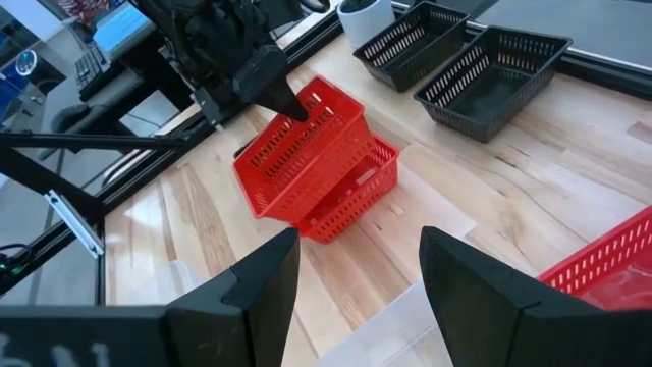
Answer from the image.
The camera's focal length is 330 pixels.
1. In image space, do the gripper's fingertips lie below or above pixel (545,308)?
The gripper's fingertips appear above pixel (545,308) in the photo.
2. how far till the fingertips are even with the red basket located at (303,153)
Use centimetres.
32.4 cm more.
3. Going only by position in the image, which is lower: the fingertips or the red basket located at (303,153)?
In the image, the fingertips appear lower than the red basket located at (303,153).
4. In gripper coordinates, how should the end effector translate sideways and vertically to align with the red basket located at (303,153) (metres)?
It's 0.045 m left and 0.056 m down.
